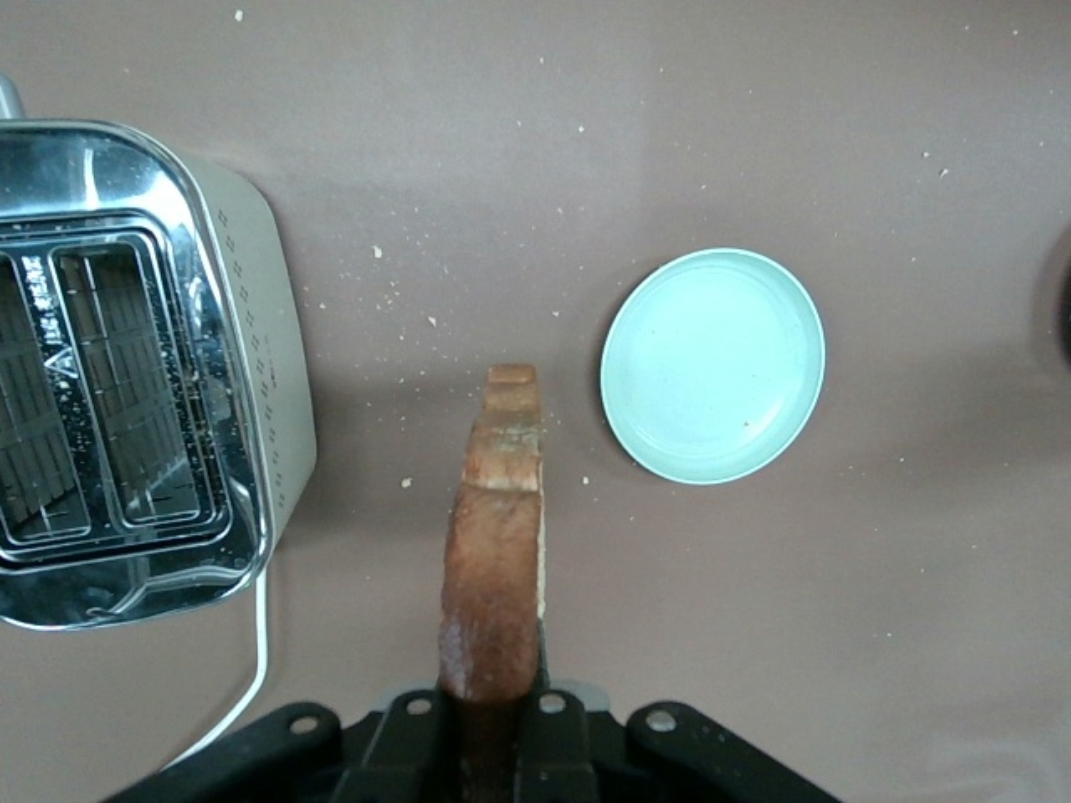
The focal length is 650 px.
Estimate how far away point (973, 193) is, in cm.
56.5
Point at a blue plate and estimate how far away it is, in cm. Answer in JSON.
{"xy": [715, 343], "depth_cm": 54.9}
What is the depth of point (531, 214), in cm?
50.2
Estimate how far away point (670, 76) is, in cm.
49.6
